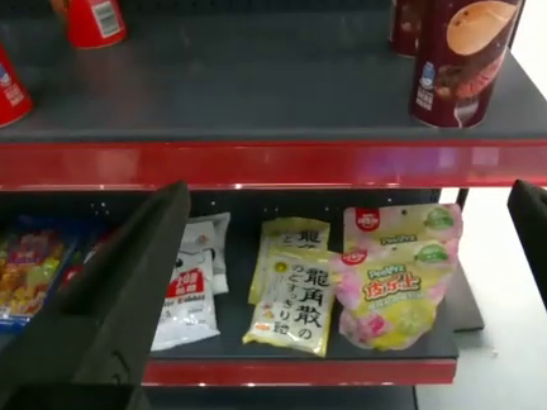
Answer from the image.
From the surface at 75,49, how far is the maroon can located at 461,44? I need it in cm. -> 43.4cm
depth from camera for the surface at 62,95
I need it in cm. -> 42.0cm
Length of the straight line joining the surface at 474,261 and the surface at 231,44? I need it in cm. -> 132.6cm
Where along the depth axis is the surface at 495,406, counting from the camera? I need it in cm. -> 116.0cm
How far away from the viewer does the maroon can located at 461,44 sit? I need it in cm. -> 28.5cm
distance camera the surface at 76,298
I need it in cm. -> 8.3cm
